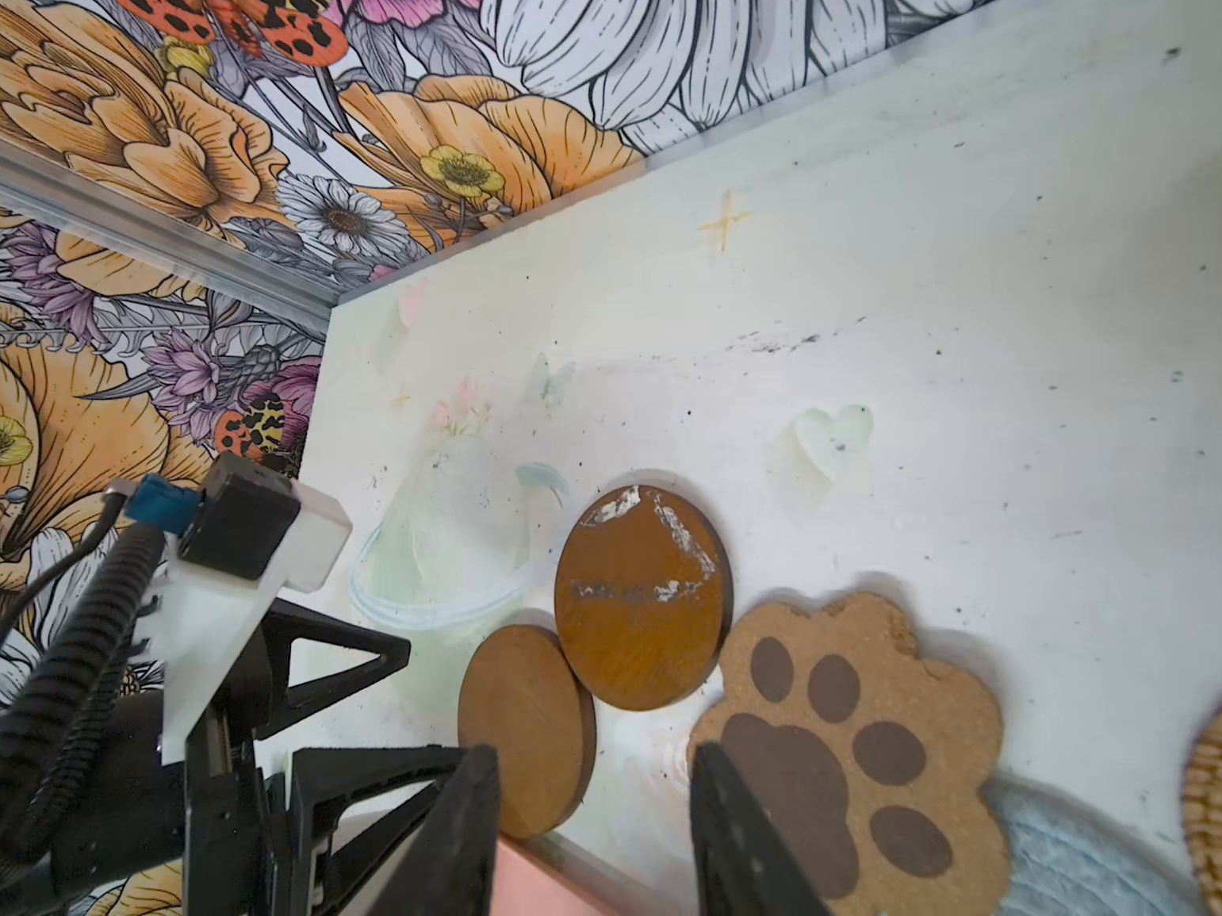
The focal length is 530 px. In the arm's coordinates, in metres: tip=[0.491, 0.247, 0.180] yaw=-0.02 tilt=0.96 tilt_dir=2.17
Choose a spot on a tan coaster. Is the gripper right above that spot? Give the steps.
Tan coaster: pixel (526, 706)
Going straight down, the gripper lands at: (852, 687)
Error right in the picture ≈ -0.182 m
Error up in the picture ≈ -0.023 m
Picture right, in the arm's axes = (cos(yaw), sin(yaw)) = (cos(-0.02), sin(-0.02)) = (1.000, -0.020)
Picture up, in the arm's axes = (-sin(yaw), cos(yaw)) = (0.020, 1.000)
Move = error right × picture right + error up × picture up = -0.182 × (1.000, -0.020) + (-0.023) × (0.020, 1.000) = (-0.182, -0.019) m
Target = tip + move = (0.491, 0.247) + (-0.182, -0.019) = (0.309, 0.228) m
Length of the move = √((-0.182)² + (-0.019)²) = 0.183 m
Lined up (within 0.02 m)? 0.183 ≥ 0.02, so no
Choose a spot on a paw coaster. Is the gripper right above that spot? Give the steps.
Paw coaster: pixel (859, 732)
Going straight down, the gripper lands at: (852, 687)
Error right in the picture ≈ 0.000 m
Error up in the picture ≈ -0.015 m
Picture right, in the arm's axes = (cos(yaw), sin(yaw)) = (cos(-0.02), sin(-0.02)) = (1.000, -0.020)
Picture up, in the arm's axes = (-sin(yaw), cos(yaw)) = (0.020, 1.000)
Move = error right × picture right + error up × picture up = 0.000 × (1.000, -0.020) + (-0.015) × (0.020, 1.000) = (0.000, -0.015) m
Target = tip + move = (0.491, 0.247) + (0.000, -0.015) = (0.491, 0.232) m
Length of the move = √(0.000² + (-0.015)²) = 0.015 m
Lined up (within 0.02 m)? 0.015 < 0.02, so yes
